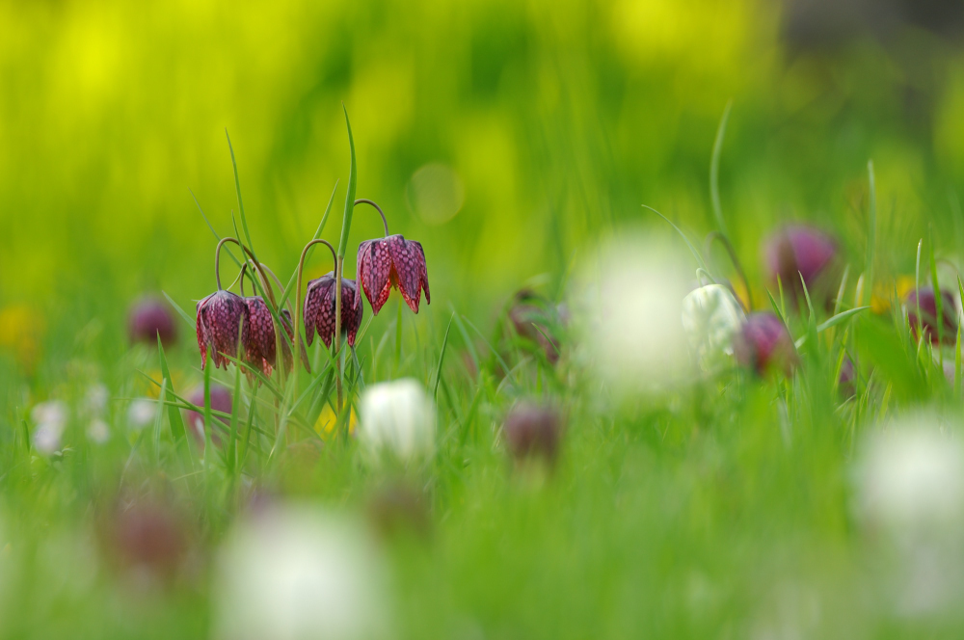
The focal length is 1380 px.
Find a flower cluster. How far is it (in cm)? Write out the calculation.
Location: (318, 306)
Edge pixels: (199, 342), (424, 261)
Size in pixels = √((424 - 199)² + (342 - 261)²) = 239 px
Physical size ≈ 11.6 cm
Depth = focal length × physical size / size in pixels = 1380 × 11.6 / 239 = 67.0 cm
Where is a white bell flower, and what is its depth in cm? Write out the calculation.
Location: (397, 421)
Edge pixels: (382, 383), (413, 460)
Size in pixels = √((413 - 382)² + (460 - 383)²) = 83 px
Physical size ≈ 3.8 cm
Depth = focal length × physical size / size in pixels = 1380 × 3.8 / 83 = 63.2 cm
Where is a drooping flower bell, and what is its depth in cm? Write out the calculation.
Location: (390, 269)
Edge pixels: (361, 199), (413, 312)
Size in pixels = √((413 - 361)² + (312 - 199)²) = 124 px
Physical size ≈ 6.0 cm
Depth = focal length × physical size / size in pixels = 1380 × 6.0 / 124 = 66.8 cm
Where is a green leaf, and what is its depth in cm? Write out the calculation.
Location: (350, 190)
Edge pixels: (342, 255), (344, 105)
Size in pixels = √((344 - 342)² + (255 - 105)²) = 150 px
Physical size ≈ 7.3 cm
Depth = focal length × physical size / size in pixels = 1380 × 7.3 / 150 = 67.2 cm
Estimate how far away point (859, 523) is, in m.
0.553
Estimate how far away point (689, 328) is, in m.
0.671
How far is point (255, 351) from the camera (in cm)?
67.1
